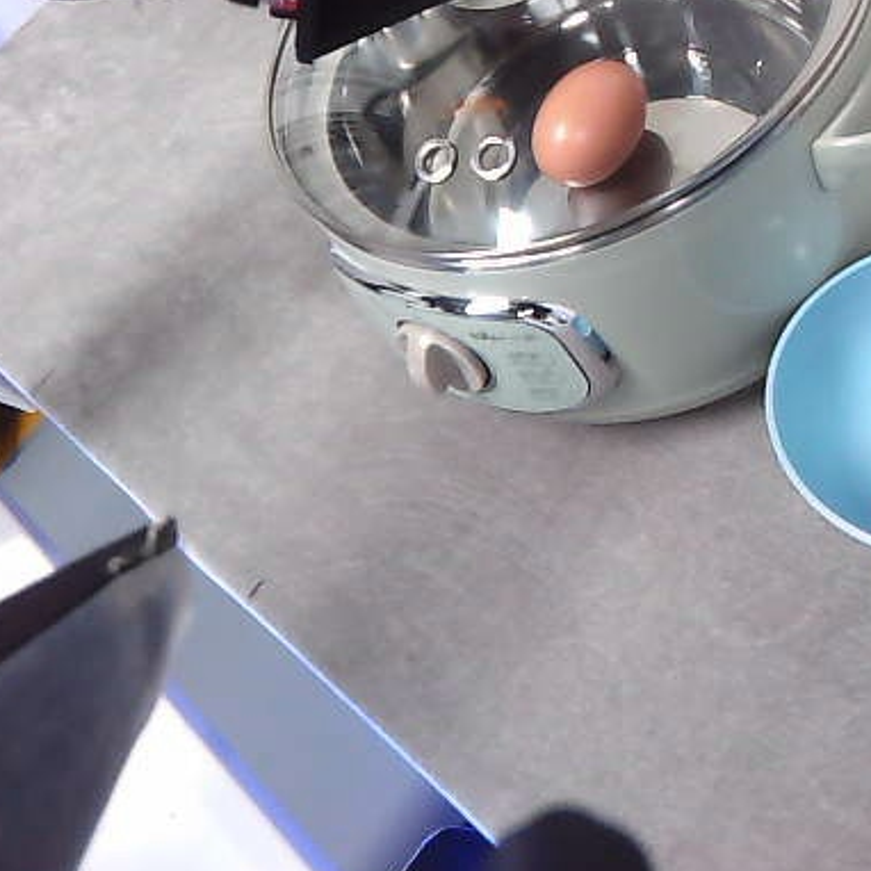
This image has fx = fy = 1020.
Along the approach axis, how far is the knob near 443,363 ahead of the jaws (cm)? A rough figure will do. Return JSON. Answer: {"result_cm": 23}
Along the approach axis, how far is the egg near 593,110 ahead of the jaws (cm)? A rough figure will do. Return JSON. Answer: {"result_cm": 31}
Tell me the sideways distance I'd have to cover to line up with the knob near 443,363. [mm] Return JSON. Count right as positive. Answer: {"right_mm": -38}
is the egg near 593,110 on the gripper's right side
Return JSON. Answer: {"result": true}
